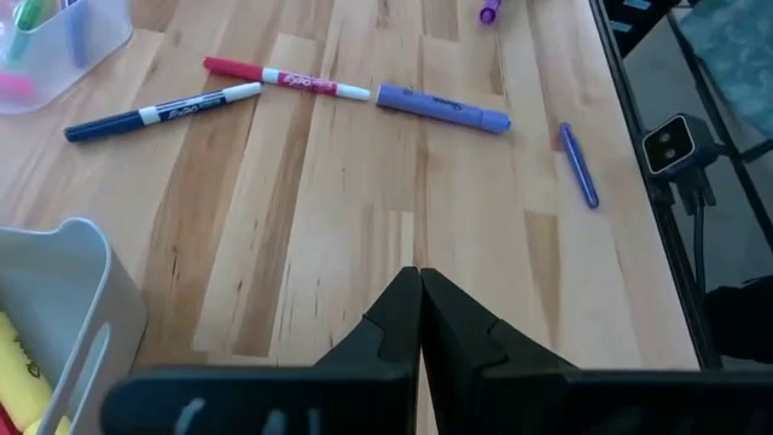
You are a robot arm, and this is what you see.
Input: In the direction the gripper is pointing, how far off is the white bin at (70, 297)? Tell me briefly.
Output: 9.7 centimeters forward.
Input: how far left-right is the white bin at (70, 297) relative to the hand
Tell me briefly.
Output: Just about 19.3 centimeters left.
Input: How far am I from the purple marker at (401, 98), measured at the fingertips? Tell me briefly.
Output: The gap is 25.5 centimeters.
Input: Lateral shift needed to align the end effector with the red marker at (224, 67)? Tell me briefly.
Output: Roughly 14.5 centimeters left.
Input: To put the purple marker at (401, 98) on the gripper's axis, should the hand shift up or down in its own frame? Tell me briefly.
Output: Go up.
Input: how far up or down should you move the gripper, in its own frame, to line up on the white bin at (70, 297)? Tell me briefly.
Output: Estimate: 6.2 centimeters down.
